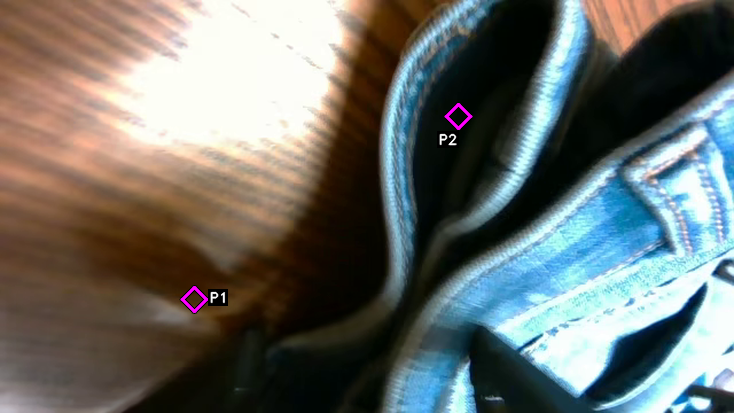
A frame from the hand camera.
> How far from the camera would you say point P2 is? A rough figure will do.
4 inches
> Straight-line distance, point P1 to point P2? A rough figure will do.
3 inches
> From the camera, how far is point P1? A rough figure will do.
3 inches
